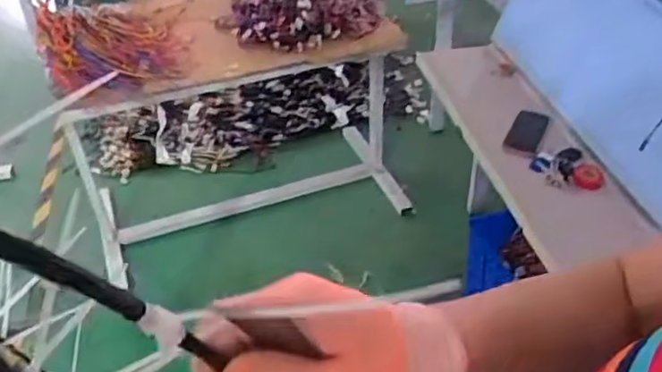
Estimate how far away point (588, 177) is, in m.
1.248
